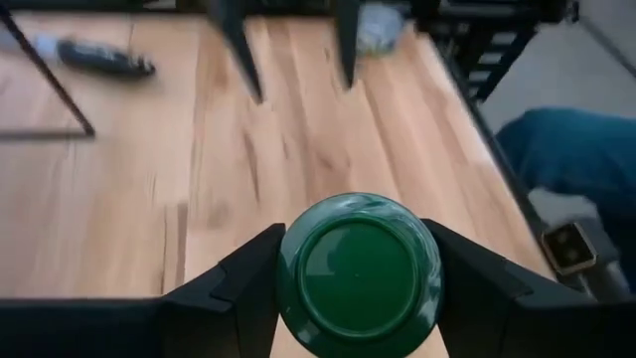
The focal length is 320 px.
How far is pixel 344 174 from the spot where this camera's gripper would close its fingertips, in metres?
0.262

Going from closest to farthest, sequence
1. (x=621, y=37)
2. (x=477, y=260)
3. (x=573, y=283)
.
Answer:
1. (x=477, y=260)
2. (x=573, y=283)
3. (x=621, y=37)

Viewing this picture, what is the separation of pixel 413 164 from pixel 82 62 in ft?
1.399

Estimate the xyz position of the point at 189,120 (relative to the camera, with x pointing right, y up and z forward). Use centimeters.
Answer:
(-15.7, 7.4, 38.4)

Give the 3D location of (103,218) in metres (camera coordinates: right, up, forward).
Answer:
(-0.208, -0.034, 0.306)

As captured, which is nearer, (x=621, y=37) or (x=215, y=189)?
(x=215, y=189)

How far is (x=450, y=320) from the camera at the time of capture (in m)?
0.078

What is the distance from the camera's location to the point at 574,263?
12.07 inches

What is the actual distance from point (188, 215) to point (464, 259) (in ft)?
0.967

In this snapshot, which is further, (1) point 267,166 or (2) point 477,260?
(1) point 267,166

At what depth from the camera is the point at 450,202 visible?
0.367 meters

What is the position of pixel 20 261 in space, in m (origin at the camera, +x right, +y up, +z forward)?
(-0.260, -0.068, 0.276)

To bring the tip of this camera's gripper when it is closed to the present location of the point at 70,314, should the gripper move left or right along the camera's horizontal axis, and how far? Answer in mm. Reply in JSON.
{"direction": "left", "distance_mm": 37}

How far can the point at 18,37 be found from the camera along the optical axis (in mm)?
250

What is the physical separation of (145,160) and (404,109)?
0.329 meters

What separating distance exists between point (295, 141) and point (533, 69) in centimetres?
195.0

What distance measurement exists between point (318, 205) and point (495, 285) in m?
0.046

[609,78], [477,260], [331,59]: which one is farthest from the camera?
[609,78]

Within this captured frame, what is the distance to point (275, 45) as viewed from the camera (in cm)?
48.5

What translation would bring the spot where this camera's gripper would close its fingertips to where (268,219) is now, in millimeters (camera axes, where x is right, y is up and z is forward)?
(-63, -18, 218)

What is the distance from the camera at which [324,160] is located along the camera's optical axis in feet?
1.236

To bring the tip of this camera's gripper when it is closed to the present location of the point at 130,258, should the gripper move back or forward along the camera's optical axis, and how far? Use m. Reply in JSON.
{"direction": "forward", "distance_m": 0.180}

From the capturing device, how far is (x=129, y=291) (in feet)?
0.899

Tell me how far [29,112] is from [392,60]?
0.478 meters

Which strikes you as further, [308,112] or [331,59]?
[331,59]

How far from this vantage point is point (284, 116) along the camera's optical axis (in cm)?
40.6

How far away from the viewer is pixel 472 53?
63.4cm
